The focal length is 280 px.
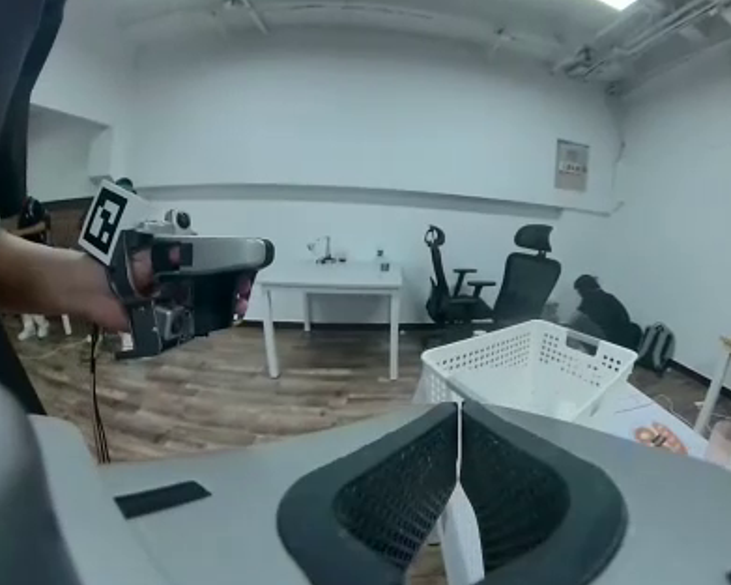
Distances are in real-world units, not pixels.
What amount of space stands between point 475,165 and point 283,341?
8.525 ft

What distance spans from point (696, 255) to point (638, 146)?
1.458 meters

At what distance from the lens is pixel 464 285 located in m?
2.792

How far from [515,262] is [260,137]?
2.646m

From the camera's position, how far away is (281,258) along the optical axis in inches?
117.06

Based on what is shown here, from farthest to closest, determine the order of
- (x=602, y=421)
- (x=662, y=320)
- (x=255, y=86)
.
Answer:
(x=255, y=86)
(x=662, y=320)
(x=602, y=421)

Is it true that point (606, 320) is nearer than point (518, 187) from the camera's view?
Yes

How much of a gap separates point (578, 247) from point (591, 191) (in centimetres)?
69.8

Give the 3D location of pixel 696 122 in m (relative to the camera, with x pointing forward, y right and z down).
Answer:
(1.104, 2.851, -1.548)

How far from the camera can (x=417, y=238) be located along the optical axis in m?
2.795

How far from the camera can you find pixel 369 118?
249.2cm

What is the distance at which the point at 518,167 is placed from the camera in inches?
95.97

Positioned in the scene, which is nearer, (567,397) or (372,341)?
(567,397)

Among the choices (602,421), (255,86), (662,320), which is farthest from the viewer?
(255,86)

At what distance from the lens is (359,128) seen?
2523mm

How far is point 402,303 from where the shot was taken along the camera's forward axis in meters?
2.982

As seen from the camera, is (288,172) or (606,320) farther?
(288,172)

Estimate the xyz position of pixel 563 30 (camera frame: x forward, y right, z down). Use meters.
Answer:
(1.623, 1.746, -2.629)

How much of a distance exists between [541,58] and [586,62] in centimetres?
50.6

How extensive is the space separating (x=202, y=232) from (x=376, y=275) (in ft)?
6.700

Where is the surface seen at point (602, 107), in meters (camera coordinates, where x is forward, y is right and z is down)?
(2.101, 2.650, -2.220)

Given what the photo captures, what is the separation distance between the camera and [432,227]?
2359mm

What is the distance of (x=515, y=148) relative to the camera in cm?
239.6
